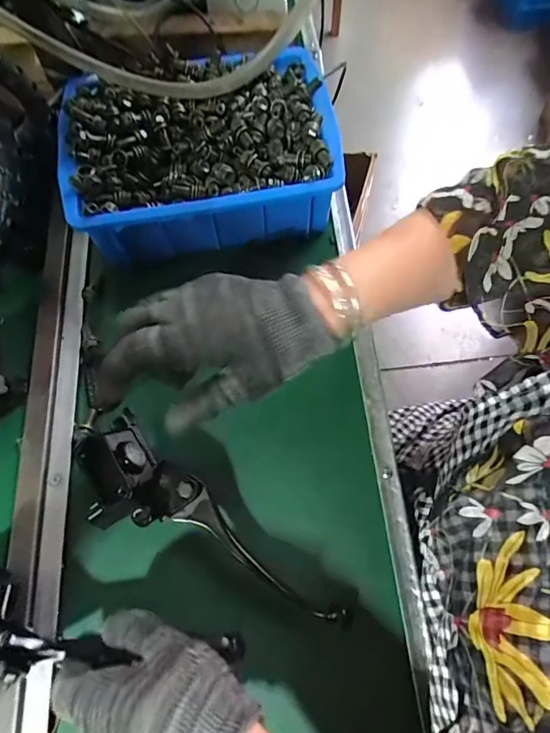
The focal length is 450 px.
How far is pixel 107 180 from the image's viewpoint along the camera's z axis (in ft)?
1.272

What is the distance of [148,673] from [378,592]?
169mm

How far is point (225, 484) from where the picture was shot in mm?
362

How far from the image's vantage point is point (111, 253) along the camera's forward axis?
0.420m

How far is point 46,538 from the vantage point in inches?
13.60

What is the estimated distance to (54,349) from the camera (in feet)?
1.343

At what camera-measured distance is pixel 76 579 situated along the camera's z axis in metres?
0.340

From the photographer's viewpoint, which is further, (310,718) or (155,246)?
(155,246)

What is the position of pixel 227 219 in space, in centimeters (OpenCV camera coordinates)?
(-4.4, -13.3, 40.7)

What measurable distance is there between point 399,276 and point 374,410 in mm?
115

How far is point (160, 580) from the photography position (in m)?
0.335

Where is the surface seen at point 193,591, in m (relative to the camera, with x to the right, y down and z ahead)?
(-0.060, 0.166, 0.330)

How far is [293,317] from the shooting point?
269mm

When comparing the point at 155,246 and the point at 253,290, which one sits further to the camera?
the point at 155,246

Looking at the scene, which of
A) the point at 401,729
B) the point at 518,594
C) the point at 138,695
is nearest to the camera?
the point at 518,594

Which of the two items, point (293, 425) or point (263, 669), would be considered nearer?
point (263, 669)

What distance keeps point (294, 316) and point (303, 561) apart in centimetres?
19.1

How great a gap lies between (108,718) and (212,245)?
37.0 centimetres

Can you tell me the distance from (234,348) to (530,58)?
1.597 metres

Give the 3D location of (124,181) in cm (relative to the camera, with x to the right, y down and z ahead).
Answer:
(-13.3, -16.4, 39.5)

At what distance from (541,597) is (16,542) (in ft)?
1.122

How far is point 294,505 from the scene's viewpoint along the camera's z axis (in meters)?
0.360

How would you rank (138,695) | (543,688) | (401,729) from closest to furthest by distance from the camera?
(543,688) < (138,695) < (401,729)
